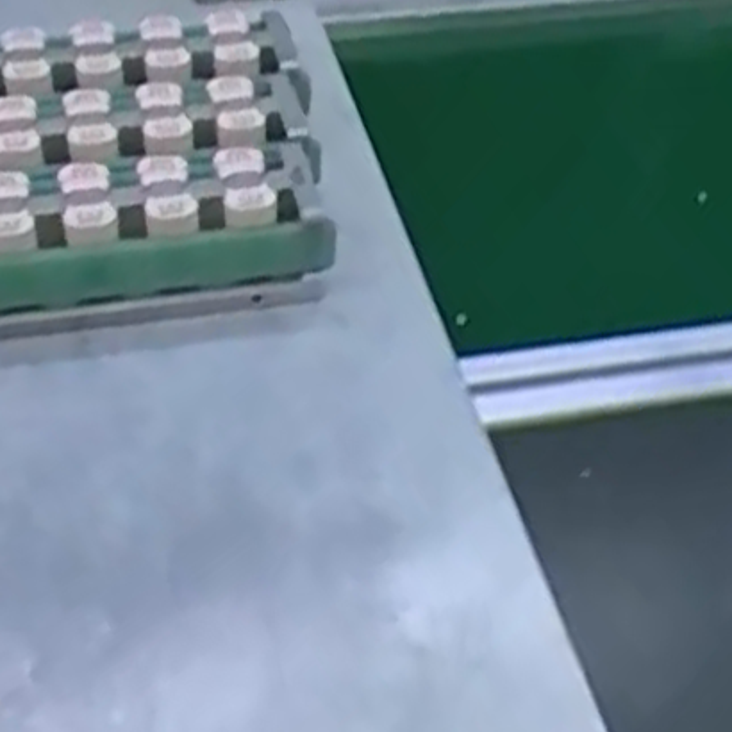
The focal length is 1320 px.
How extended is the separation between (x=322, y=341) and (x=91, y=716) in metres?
0.200

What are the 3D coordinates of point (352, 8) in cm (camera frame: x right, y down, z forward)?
(-0.9, -22.7, 84.5)

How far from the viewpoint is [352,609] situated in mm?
463

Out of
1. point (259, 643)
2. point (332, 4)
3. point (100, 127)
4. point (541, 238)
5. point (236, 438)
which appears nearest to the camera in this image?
point (259, 643)

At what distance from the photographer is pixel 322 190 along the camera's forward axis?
598mm

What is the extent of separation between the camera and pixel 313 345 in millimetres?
565

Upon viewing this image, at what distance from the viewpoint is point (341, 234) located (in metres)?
0.587

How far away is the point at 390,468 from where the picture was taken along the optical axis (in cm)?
51.6

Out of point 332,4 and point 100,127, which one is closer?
point 100,127

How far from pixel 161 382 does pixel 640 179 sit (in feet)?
1.789

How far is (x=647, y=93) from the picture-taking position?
0.949 meters

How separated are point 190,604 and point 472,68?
514 mm

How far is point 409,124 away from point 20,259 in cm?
37.6

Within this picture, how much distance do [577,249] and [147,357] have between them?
1.643 feet

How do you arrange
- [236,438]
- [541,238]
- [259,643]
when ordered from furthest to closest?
[541,238] > [236,438] > [259,643]

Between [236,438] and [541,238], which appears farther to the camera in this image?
[541,238]

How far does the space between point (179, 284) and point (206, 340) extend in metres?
0.027

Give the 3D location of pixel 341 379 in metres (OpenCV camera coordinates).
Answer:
(-0.010, 0.006, 0.550)

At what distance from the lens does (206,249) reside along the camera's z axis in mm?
564

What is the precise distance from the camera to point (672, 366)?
60.5 centimetres

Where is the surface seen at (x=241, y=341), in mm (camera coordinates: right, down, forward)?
(-53, -10, 564)

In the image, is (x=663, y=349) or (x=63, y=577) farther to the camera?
(x=663, y=349)

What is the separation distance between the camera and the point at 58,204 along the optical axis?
562 mm
